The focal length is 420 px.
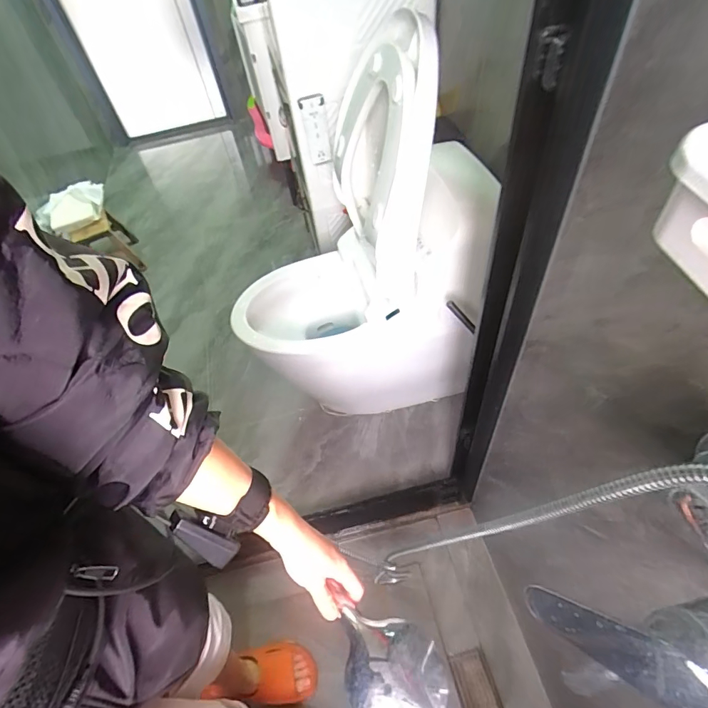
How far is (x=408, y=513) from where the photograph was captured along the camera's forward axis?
1.087 metres

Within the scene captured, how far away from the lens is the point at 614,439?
17.95 inches

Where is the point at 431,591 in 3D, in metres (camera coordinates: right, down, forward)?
(0.186, 0.573, 1.026)

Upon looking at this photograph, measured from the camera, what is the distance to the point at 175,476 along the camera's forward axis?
313mm

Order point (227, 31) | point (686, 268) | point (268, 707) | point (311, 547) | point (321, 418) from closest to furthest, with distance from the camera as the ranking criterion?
point (686, 268) → point (311, 547) → point (268, 707) → point (321, 418) → point (227, 31)

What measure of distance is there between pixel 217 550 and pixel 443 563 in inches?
31.36

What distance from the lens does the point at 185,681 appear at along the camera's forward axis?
1.917ft

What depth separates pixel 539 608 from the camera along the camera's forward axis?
28.2cm

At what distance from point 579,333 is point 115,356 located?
45.0 cm

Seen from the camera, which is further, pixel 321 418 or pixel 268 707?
pixel 321 418

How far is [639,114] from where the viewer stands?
32.4 centimetres

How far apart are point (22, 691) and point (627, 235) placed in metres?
0.548

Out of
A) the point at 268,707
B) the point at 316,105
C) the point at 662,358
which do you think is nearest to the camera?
the point at 662,358

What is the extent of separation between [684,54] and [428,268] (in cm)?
63.7

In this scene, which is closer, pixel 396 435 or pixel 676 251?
pixel 676 251

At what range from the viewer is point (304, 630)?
38.88 inches

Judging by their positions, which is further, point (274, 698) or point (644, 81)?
point (274, 698)

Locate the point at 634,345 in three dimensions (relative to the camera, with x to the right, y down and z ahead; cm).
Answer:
(26.0, -0.8, 40.1)

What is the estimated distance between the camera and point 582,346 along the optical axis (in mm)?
477

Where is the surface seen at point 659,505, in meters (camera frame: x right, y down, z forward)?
(0.288, 0.144, 0.409)

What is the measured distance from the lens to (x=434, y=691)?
15.98 inches

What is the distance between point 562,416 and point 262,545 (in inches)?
34.09
